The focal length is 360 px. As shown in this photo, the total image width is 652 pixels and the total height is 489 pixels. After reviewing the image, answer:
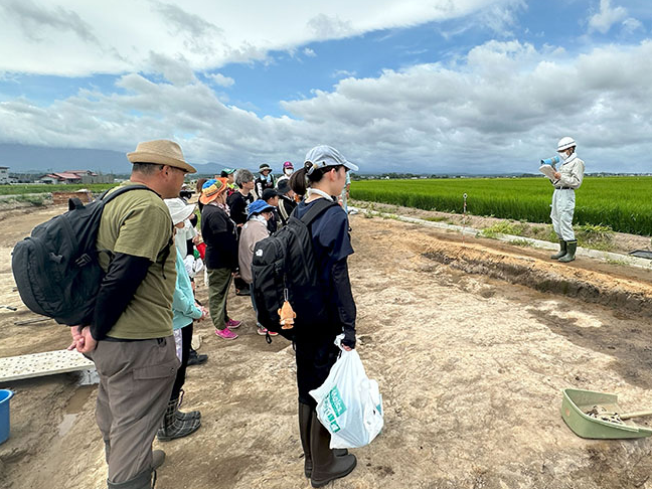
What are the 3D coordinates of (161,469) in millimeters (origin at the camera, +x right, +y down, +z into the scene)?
(-1030, 1408, 2297)

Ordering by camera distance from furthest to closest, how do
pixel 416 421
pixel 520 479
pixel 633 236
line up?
pixel 633 236, pixel 416 421, pixel 520 479

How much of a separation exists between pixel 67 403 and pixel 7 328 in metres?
2.51

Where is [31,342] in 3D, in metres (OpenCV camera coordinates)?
(-3.53, 1.17, 4.40)

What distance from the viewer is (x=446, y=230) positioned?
10005mm

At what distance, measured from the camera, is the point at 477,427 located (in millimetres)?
2456

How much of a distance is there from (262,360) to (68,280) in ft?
7.72

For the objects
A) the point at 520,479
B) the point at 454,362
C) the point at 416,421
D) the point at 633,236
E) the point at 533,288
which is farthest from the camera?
the point at 633,236

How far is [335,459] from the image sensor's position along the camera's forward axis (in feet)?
6.98

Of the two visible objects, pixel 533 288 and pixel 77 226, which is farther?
pixel 533 288

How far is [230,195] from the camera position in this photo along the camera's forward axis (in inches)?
198

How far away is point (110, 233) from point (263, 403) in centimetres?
193

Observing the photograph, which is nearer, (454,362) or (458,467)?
(458,467)

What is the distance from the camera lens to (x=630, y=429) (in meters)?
2.14

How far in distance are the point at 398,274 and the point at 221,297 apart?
344 centimetres

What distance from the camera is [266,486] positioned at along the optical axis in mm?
2104

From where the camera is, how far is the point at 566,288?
197 inches

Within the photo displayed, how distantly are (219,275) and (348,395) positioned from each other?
2.42 meters

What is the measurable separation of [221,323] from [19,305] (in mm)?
4070

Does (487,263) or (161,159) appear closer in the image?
(161,159)

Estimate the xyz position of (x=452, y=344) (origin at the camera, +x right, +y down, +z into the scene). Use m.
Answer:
(1.28, 1.01, 3.61)

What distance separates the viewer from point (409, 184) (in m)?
28.1

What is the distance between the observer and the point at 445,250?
24.3ft
